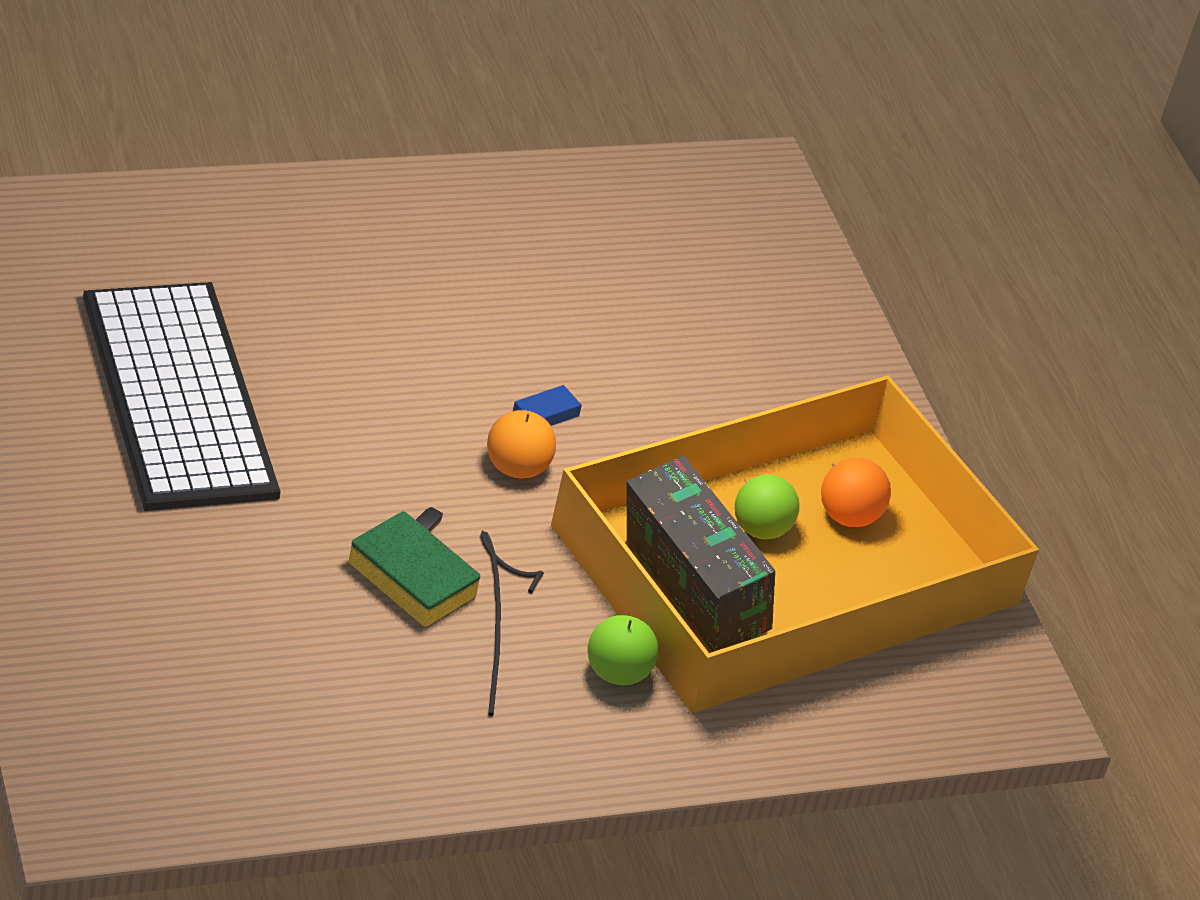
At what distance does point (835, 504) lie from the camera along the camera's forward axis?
3361 millimetres

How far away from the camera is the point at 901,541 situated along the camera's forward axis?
3396mm

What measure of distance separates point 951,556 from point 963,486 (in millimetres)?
69

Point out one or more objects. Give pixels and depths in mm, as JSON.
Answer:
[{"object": "keyboard", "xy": [180, 396], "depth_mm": 3348}, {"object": "box", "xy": [700, 554], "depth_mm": 3206}]

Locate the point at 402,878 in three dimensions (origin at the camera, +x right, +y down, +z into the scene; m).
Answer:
(-0.215, 0.466, 3.787)

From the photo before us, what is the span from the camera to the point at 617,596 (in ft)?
10.669

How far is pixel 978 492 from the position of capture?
3370 mm

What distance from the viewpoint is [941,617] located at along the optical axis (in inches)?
130.09

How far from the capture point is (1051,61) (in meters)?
5.120

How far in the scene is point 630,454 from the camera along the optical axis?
3.315m

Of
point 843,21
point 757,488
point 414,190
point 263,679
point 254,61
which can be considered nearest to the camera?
point 263,679

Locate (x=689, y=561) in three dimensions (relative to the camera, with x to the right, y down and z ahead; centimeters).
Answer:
(8.2, 10.3, 320.1)

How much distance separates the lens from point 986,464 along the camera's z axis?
444.6 cm

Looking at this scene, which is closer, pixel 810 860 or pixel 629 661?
pixel 629 661

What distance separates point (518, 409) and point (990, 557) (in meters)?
0.484

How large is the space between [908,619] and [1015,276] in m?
1.539

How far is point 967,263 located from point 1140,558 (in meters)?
0.568

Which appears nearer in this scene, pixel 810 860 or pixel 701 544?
pixel 701 544
